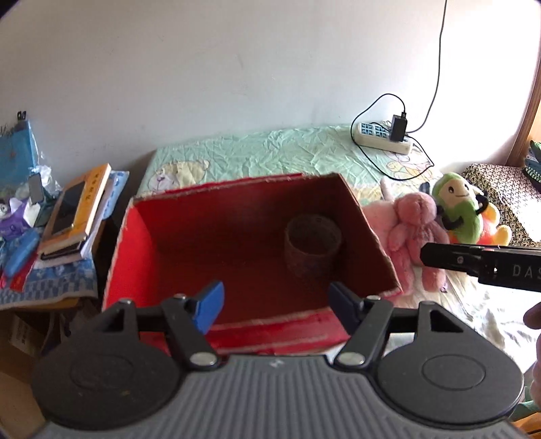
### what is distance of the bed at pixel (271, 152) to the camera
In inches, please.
24 in

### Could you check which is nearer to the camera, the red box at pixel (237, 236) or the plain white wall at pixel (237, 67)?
the red box

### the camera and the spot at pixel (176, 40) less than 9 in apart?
no

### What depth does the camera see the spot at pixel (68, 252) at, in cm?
39 cm

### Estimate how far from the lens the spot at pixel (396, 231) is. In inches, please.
13 in

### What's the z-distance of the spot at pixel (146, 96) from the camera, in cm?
54 cm

